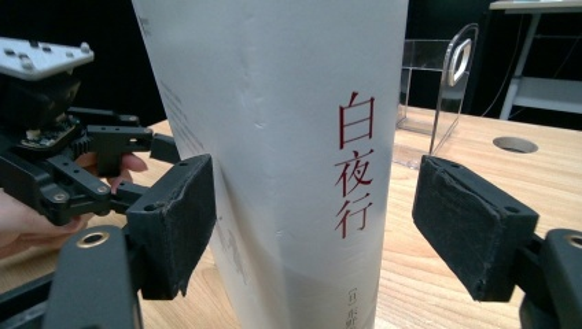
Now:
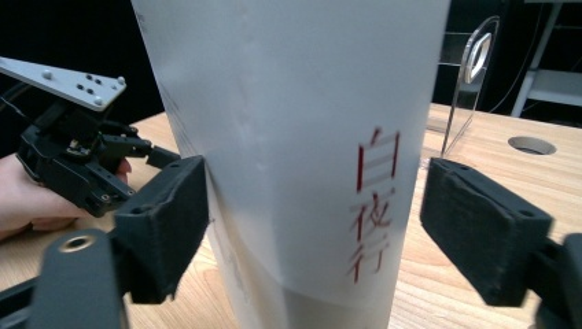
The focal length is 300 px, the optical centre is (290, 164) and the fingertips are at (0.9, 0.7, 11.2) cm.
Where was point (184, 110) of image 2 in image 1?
[186, 100]
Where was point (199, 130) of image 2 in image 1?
[203, 116]
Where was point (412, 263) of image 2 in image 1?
[404, 256]
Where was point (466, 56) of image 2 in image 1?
[447, 60]
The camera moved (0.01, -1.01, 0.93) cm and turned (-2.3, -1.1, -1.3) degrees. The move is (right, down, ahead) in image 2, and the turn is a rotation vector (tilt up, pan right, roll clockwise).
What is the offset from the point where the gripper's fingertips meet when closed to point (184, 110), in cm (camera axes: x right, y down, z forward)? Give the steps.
Match in image 1: (186, 100)
Lens distortion: small
Corrected for the turn = (186, 100) rotated by (2.3, 1.1, 1.3) degrees = (193, 85)
Shift in y = 85 − 110 = -25 px
Pixels from centre = 85 − 164 = -79 px
Depth = (focal length × move down − pixels from centre × move ahead) / shift = (300 × (-1.01) − (-79) × 0.93) / (-25) = (-303 − (-73.47)) / (-25) = -229.53 / (-25) = 9.2 cm
Right of the camera = (x − centre x) × depth / focal length = (184 − 290) × 9.2 / 300 = -3.3 cm
Down from the camera = (y − centre y) × depth / focal length = (110 − 164) × 9.2 / 300 = -1.7 cm
From the fingertips = (right, down, depth) − fingertips = (-3.3, -1.7, 9.2) − (0.9, 0.7, 11.2) = (-4.2, -2.4, -2.0) cm
Between the fingers? no
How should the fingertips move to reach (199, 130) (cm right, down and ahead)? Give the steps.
Match in image 1: (203, 116)
Lens distortion: small
Corrected for the turn = (203, 116) rotated by (2.3, 1.1, 1.3) degrees = (210, 102)
Shift in y = 102 − 130 = -28 px
Pixels from centre = 102 − 164 = -62 px
Depth = (focal length × move down − pixels from centre × move ahead) / shift = (300 × (-1.01) − (-62) × 0.93) / (-28) = (-303 − (-57.66)) / (-28) = -245.34 / (-28) = 8.8 cm
Right of the camera = (x − centre x) × depth / focal length = (199 − 290) × 8.8 / 300 = -2.7 cm
Down from the camera = (y − centre y) × depth / focal length = (130 − 164) × 8.8 / 300 = -1.0 cm
From the fingertips = (right, down, depth) − fingertips = (-2.7, -1.0, 8.8) − (0.9, 0.7, 11.2) = (-3.6, -1.7, -2.4) cm
Between the fingers? no
